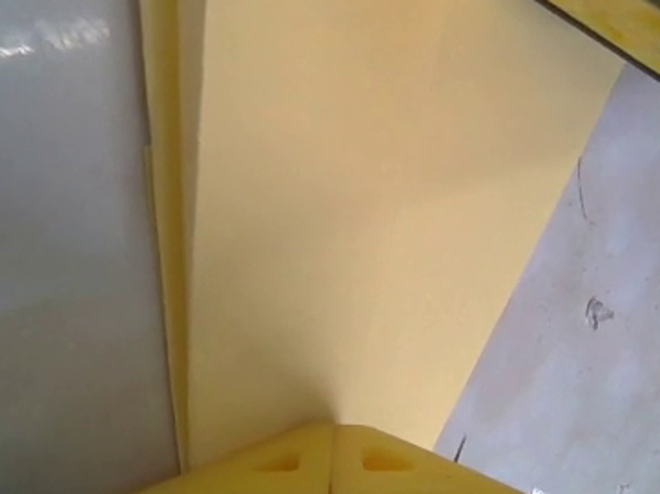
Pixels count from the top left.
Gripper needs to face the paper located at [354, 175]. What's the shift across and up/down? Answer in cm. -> 0.3 centimeters to the right, 3.7 centimeters up.
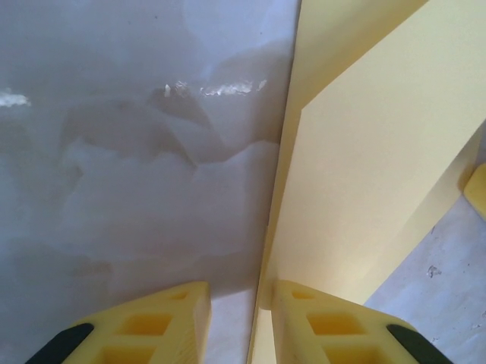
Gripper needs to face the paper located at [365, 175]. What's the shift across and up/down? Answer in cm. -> 4.3 centimeters to the right, 3.0 centimeters up.
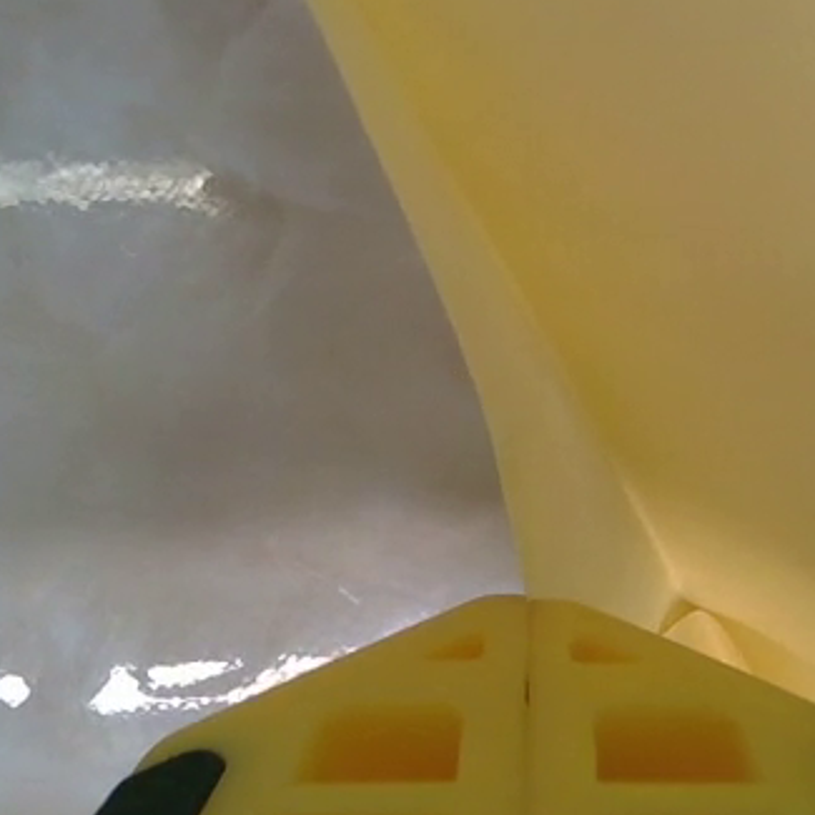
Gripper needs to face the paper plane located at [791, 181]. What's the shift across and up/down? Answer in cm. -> 3.5 centimeters to the right, 2.6 centimeters up.
